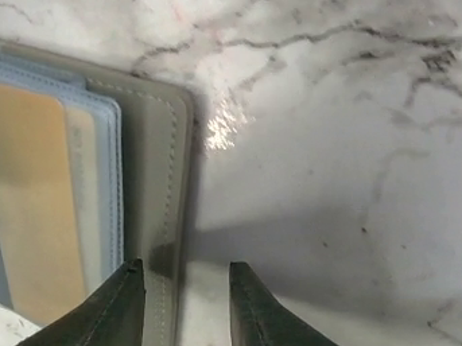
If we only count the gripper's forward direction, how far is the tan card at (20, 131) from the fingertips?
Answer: 3.0 cm.
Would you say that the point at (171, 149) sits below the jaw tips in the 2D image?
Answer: No.
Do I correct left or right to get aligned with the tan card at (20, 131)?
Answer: Left.
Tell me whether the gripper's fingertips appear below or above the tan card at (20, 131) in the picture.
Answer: Below.
